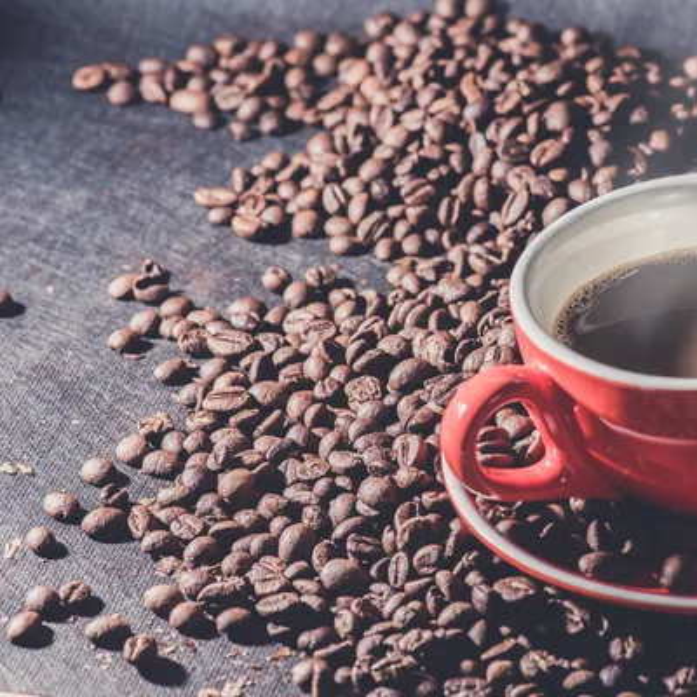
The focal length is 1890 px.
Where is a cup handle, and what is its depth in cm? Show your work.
Location: (549, 424)
Edges: (453, 396), (619, 497)
Apparent span = sqrt((619 - 453)^2 + (497 - 396)^2) = 194 px
True span: about 4.7 cm
Depth = focal length * true span / apparent span = 1890 * 4.7 / 194 = 45.8 cm
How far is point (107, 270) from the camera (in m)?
0.658
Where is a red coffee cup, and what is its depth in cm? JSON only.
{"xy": [696, 417], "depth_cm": 44.4}
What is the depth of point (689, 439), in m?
0.451
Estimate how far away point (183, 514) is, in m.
0.532
